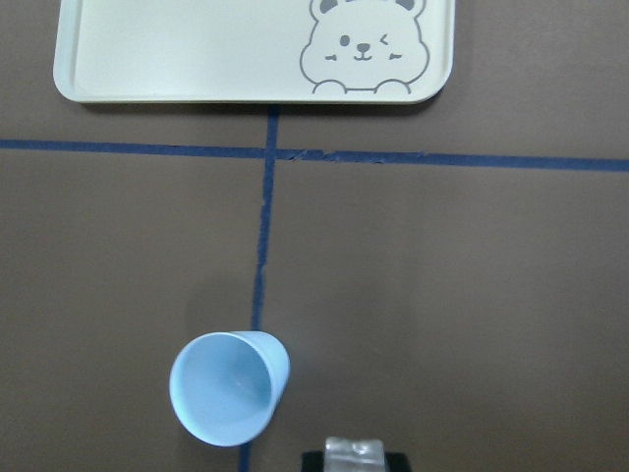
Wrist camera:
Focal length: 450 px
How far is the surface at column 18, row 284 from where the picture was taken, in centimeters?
The camera is 45.3 centimeters from the surface at column 18, row 284.

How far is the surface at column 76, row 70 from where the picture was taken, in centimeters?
The camera is 45.7 centimeters from the surface at column 76, row 70.

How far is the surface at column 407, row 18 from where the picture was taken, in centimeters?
The camera is 39.0 centimeters from the surface at column 407, row 18.

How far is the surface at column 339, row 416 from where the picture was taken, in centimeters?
The camera is 37.9 centimeters from the surface at column 339, row 416.

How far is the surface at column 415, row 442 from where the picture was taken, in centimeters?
The camera is 36.5 centimeters from the surface at column 415, row 442.

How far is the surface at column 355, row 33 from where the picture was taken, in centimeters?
The camera is 39.8 centimeters from the surface at column 355, row 33.

